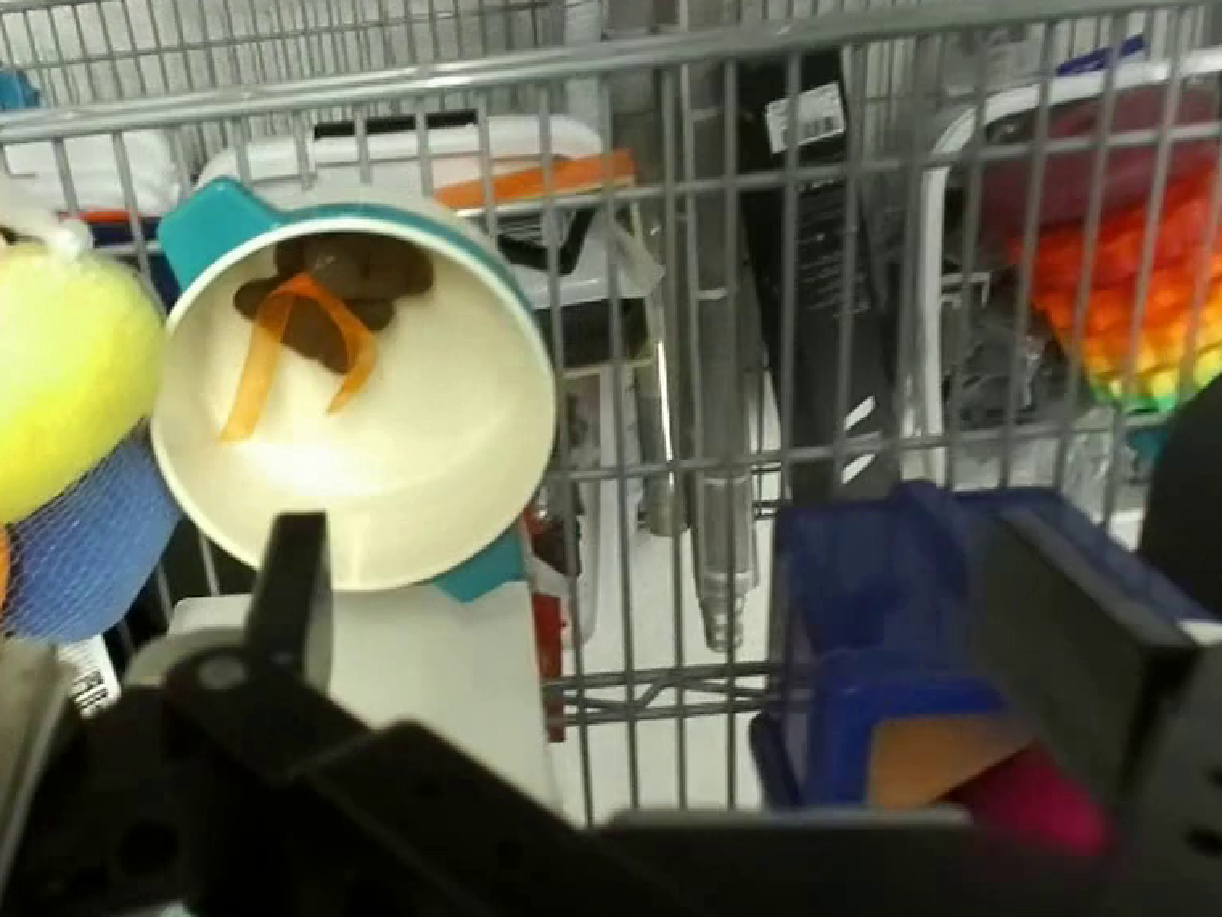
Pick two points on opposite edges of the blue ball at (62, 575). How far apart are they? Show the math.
Real size ≈ 6.5 cm
Edge pixels: (0, 625), (169, 492)
Size in the image = √((169 - 0)² + (625 - 492)²) = 215 px
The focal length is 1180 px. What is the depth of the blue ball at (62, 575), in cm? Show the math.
Depth = focal length · real size / size in the image = 1180 · 6.5 / 215 = 35.7 cm
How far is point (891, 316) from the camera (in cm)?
90.5
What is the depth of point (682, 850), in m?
0.090
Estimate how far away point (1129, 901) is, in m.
0.076
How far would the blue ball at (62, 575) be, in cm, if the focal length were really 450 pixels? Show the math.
Depth = focal length · real size / size in the image = 450 · 6.5 / 215 = 13.6 cm
